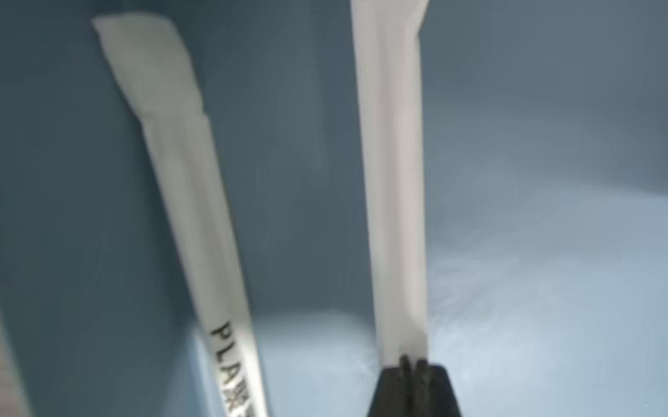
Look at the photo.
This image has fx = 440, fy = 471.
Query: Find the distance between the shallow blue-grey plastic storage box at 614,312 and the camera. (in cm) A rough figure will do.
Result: 12 centimeters or so.
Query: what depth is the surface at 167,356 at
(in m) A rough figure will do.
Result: 0.11 meters or so.
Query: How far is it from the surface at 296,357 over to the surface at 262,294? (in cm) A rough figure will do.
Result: Estimated: 2 centimeters.
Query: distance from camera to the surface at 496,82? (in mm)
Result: About 95 millimeters from the camera.
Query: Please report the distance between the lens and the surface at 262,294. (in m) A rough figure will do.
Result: It's 0.11 meters away.
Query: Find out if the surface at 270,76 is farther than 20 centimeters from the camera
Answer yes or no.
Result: No.
